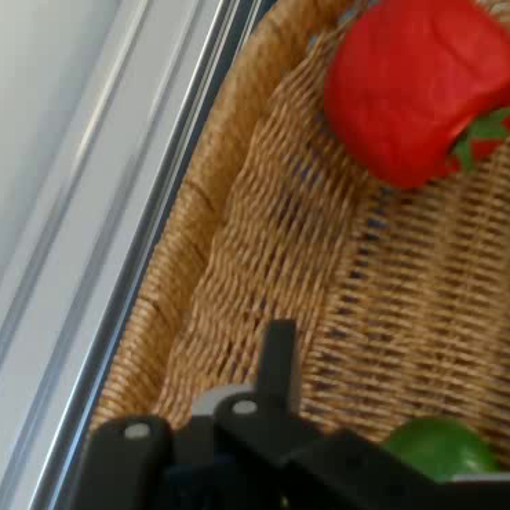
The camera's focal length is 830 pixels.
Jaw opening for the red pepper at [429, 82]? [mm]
71 mm.
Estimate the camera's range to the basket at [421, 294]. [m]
0.330 m.
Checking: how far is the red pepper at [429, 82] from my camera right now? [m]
0.293 m.
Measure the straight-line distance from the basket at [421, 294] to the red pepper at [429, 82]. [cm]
8.7 cm.
